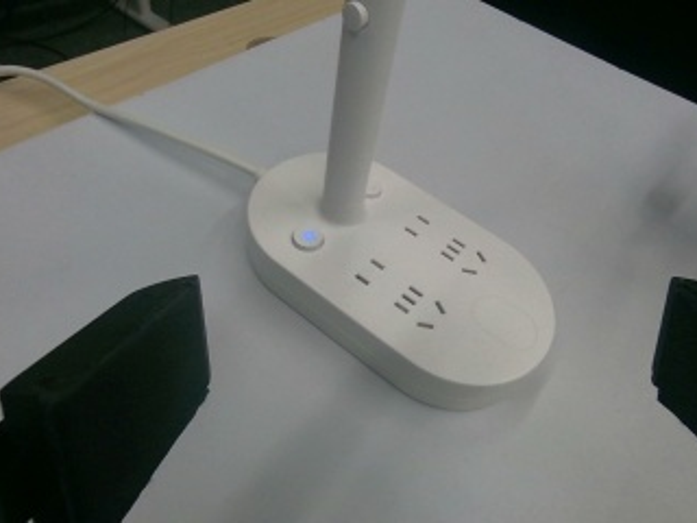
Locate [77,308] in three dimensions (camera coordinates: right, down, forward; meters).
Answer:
(-0.133, 0.023, 0.243)

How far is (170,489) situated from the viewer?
19.8cm

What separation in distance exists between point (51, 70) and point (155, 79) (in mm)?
77

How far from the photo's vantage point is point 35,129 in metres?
0.349

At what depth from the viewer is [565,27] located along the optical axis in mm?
611

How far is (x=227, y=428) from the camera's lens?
215mm

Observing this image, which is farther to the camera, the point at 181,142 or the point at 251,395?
the point at 181,142

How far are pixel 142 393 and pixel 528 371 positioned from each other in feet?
0.609

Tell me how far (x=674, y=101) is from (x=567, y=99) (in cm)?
13.0

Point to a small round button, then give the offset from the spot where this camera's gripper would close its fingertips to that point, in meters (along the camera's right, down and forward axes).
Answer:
[308,236], offset (-0.039, -0.020, 0.133)

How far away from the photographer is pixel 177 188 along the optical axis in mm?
300

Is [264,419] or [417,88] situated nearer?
[264,419]

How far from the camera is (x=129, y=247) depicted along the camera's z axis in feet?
0.881

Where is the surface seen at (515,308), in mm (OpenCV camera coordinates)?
(85, 24, 236)

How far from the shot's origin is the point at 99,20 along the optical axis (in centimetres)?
165.7

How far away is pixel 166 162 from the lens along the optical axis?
0.313 metres

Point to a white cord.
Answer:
(88,103)

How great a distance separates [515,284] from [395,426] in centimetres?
9.6

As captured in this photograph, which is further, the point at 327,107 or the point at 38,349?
the point at 327,107
